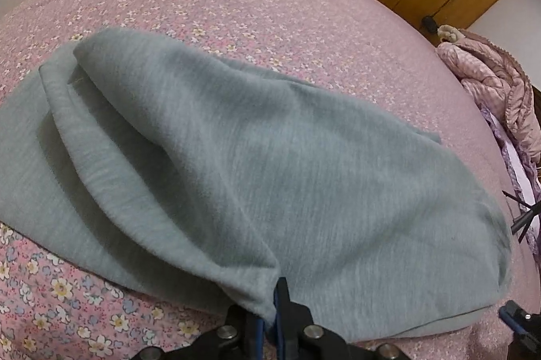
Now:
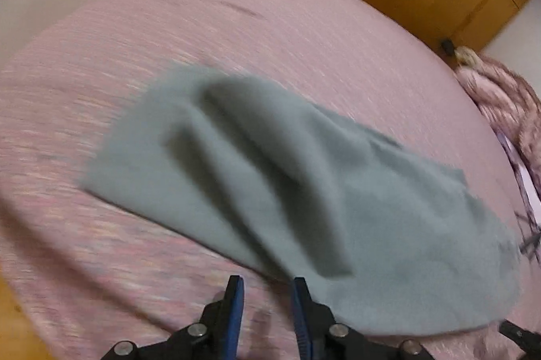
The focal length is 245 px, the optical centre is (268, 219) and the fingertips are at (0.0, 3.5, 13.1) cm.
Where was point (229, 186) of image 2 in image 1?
[78, 164]
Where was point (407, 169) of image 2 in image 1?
[352, 118]
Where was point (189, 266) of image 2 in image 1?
[31, 274]
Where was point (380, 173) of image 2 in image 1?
[307, 123]
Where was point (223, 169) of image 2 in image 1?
[74, 145]
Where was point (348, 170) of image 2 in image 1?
[254, 122]
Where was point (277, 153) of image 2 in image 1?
[129, 109]
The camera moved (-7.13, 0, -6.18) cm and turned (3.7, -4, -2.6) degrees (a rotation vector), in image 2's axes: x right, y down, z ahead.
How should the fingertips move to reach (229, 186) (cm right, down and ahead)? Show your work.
In image 1: (78, 164)
Lens distortion: too large to triangulate
Depth ≈ 16.0 cm
Right of the camera = (x - centre x) · depth / focal length = (229 - 268) · 16.0 / 245 = -2.5 cm
Down from the camera = (y - centre y) · depth / focal length = (186 - 219) · 16.0 / 245 = -2.2 cm
Offset = (right, down, depth) - fingertips = (-2.5, -2.2, 16.0) - (0.0, 3.5, 13.1) = (-2.5, -5.7, 2.9) cm
Between the fingers? no
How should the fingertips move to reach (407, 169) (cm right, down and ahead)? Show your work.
In image 1: (352, 118)
Lens distortion: too large to triangulate
Depth ≈ 22.6 cm
Right of the camera ≈ 14.8 cm
Down from the camera ≈ -5.3 cm
Offset = (right, down, depth) - fingertips = (14.8, -5.3, 22.6) - (0.0, 3.5, 13.1) = (14.8, -8.8, 9.5) cm
Between the fingers? no
